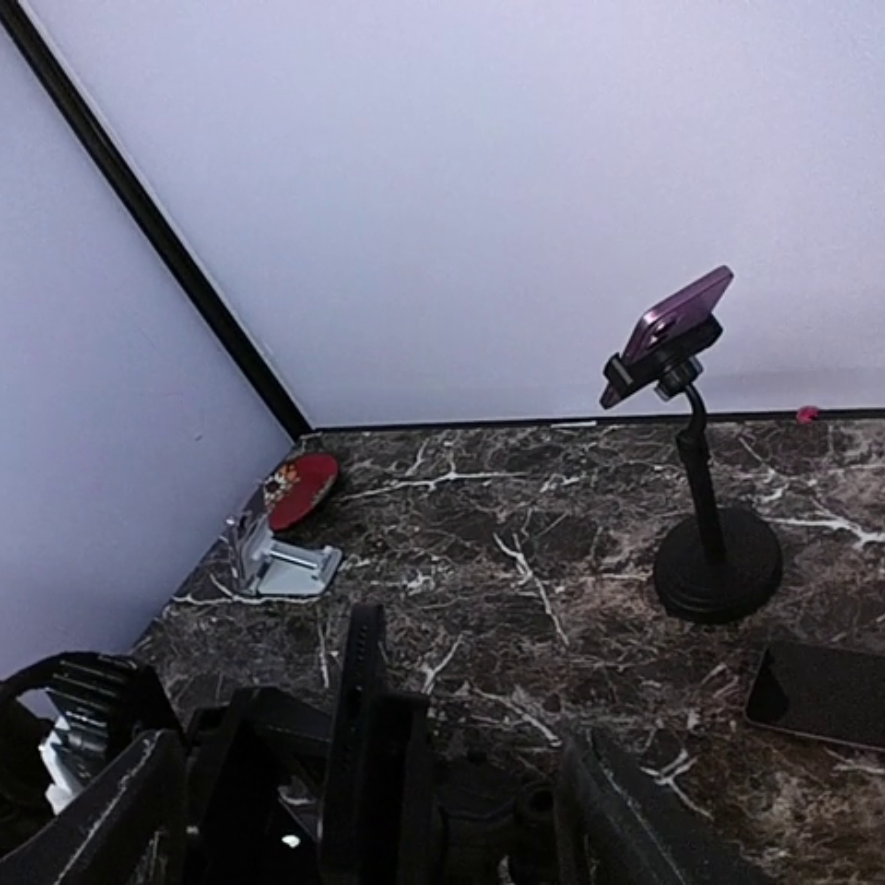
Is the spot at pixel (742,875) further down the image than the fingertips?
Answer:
yes
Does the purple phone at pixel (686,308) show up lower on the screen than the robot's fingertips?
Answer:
no
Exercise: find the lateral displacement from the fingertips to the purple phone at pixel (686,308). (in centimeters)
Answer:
17.5 cm to the right
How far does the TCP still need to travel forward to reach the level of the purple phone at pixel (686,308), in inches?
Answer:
10.0 in
